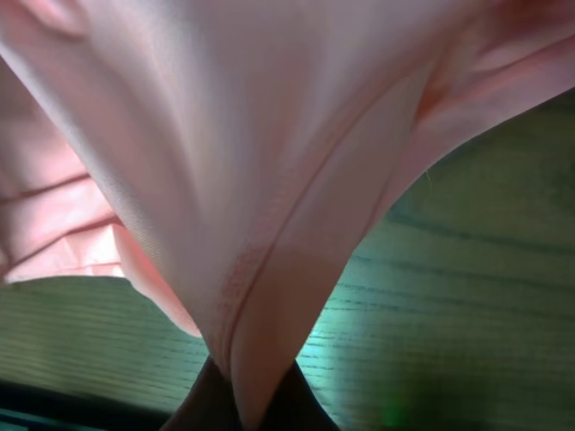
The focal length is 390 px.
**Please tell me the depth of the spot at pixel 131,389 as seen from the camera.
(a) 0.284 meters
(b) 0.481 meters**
a

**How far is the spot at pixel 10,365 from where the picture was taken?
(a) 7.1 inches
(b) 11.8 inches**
b

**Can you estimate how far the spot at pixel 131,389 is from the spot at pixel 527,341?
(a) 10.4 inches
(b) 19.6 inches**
a

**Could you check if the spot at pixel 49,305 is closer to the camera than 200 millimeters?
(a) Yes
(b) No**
b

